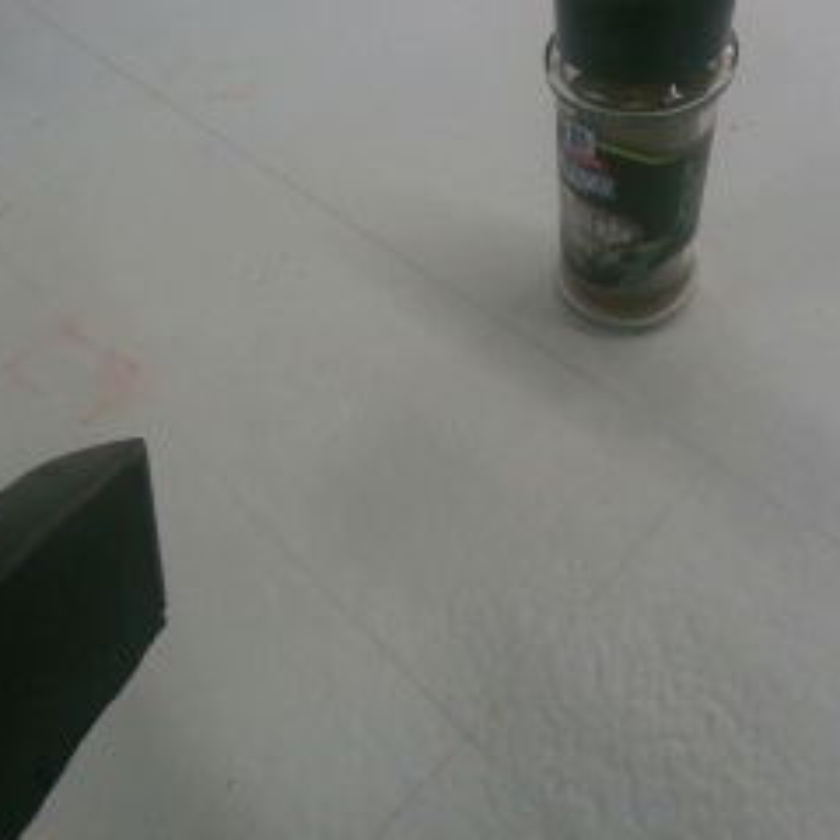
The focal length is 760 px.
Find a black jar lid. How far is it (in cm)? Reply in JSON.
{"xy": [628, 40], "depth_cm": 15.0}
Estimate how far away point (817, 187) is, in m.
0.25
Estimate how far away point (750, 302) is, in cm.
22.5
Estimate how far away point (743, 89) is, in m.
0.28
